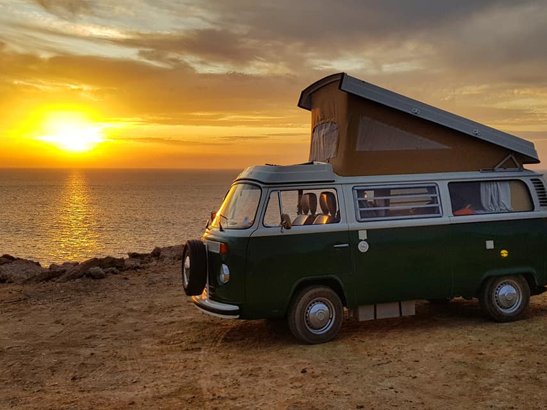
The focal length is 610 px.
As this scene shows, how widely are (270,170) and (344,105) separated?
1.77 meters

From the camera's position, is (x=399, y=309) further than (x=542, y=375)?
Yes

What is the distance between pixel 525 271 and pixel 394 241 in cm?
249

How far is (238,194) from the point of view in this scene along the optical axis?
9524 millimetres

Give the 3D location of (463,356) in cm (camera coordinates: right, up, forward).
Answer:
(261, -208, 828)

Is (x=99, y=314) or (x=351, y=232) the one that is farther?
(x=99, y=314)

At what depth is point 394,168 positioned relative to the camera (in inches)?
385

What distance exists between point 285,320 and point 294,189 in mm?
2558

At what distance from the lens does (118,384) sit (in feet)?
25.7

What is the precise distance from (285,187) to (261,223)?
65 centimetres

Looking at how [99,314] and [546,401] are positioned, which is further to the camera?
[99,314]

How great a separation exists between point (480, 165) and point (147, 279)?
9.52 metres

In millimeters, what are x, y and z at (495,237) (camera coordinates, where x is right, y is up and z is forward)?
(3641, -531, 9876)

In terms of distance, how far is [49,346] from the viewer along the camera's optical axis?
32.9 feet

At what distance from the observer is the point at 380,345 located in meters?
9.02

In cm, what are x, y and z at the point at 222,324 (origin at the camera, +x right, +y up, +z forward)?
(-91, -214, 1088)

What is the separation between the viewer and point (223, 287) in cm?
900

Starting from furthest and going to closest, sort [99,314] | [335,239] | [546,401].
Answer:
[99,314] → [335,239] → [546,401]

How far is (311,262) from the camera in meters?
9.03

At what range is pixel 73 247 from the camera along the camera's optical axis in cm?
4556

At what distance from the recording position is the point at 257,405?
22.2 feet

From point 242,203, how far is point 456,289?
149 inches

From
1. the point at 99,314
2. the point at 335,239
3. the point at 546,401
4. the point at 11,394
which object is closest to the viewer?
the point at 546,401
